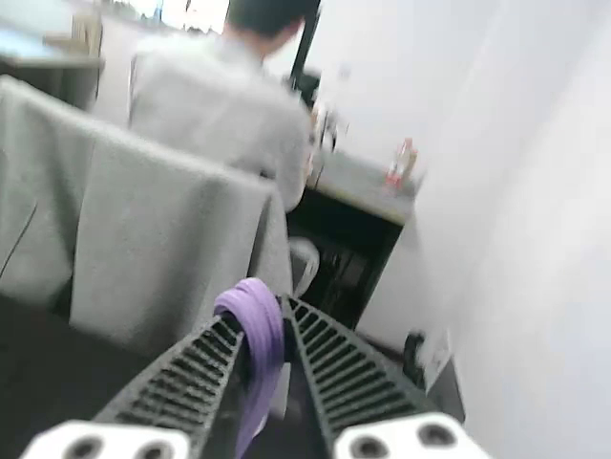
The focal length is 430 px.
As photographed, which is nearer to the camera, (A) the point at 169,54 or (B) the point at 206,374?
(B) the point at 206,374

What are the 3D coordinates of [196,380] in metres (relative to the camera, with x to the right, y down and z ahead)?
(-0.025, 0.032, 0.092)

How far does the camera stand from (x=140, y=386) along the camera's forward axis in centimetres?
8.9

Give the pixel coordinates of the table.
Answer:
(368, 189)

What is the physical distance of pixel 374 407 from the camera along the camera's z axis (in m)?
0.09

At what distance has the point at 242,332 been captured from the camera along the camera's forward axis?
4.41 inches

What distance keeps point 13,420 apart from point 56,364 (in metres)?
0.08

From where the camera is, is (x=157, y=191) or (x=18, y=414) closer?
(x=18, y=414)

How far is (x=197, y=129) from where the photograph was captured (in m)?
0.77

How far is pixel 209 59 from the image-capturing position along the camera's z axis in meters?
0.78

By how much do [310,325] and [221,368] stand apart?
28mm

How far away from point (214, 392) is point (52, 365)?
19.56 inches

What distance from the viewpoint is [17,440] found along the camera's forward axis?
0.41 meters

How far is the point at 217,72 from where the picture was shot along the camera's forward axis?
77.0cm

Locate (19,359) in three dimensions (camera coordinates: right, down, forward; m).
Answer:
(-0.327, 0.144, 0.479)

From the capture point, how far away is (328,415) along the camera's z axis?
83 mm

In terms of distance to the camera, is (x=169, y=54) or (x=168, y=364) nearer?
(x=168, y=364)
